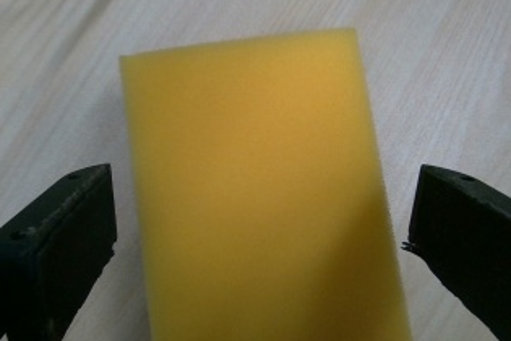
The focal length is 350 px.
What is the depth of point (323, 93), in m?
0.101
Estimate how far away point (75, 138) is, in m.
0.128
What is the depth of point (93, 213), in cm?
8.1
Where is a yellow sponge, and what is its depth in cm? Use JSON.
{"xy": [271, 258], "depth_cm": 9.5}
